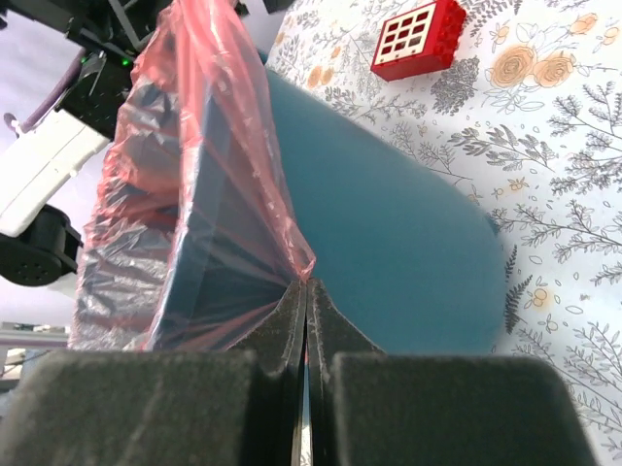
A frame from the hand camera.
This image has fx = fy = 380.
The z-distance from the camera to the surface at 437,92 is 41.4 cm.
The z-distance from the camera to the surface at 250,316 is 15.3 cm.
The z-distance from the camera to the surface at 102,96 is 34.5 cm.
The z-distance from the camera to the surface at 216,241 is 14.2 cm.
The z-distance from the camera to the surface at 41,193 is 41.4 cm.
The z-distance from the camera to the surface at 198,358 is 3.4 cm.
